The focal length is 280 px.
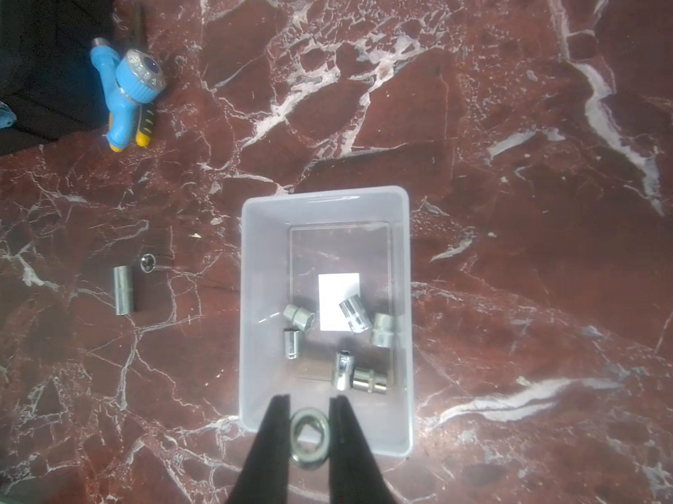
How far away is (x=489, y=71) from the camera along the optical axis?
0.24 meters

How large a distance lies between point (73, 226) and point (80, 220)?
1.2 cm

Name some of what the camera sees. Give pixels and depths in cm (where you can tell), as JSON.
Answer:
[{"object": "ring-faced socket", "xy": [309, 438]}, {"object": "storage box", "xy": [327, 198], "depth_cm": 18.3}, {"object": "desktop", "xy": [522, 218], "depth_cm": 22.9}]

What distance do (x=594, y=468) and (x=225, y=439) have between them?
28.3 cm

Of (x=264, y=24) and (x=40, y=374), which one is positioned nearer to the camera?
(x=264, y=24)

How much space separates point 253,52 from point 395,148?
0.17 meters

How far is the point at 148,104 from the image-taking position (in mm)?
285

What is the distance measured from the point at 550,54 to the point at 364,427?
0.944ft

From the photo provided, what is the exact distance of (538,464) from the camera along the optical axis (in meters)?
0.22

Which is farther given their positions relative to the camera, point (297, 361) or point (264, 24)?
point (264, 24)

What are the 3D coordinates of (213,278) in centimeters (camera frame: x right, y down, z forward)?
(-12.4, 2.4, 27.2)

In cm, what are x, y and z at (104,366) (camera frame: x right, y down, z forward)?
(-25.8, 11.9, 29.0)

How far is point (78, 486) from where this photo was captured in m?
0.29

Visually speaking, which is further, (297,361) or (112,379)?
(112,379)

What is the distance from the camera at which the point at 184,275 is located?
0.914 ft

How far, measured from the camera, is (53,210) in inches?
12.48

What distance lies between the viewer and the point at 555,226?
0.737 ft

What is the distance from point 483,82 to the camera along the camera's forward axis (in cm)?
23.8
